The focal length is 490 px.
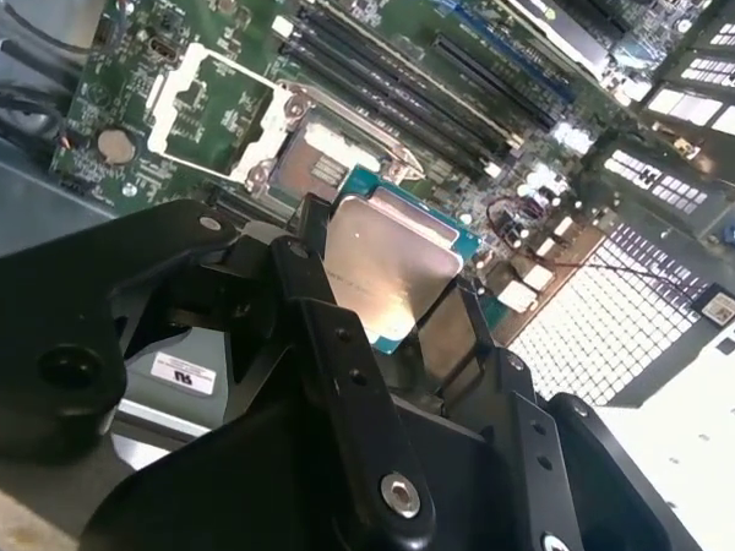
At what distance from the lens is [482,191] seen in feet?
1.043

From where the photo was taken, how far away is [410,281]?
0.144 metres

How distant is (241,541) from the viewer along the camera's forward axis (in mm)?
57

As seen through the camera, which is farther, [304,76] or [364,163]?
[364,163]

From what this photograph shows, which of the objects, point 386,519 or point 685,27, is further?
point 685,27

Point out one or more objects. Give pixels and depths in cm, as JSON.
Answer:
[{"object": "cpu", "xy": [387, 269], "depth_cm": 14.1}, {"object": "brownish pin field", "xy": [321, 162], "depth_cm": 29.8}]

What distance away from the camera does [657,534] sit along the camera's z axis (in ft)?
0.277

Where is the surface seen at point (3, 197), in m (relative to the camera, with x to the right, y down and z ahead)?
(-0.196, -0.042, 0.258)

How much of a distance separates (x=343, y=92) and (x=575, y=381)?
212 millimetres

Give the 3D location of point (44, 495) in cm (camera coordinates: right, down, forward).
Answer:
(-3.6, 2.5, 5.4)

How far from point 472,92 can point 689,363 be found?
0.182m

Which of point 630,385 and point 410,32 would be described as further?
point 410,32

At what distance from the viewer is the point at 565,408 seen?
0.110 metres

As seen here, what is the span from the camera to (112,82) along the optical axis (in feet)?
0.882

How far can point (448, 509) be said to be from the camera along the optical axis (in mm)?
70

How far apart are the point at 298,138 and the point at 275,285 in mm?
208

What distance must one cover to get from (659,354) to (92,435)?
0.811 feet

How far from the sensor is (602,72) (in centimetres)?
22.4
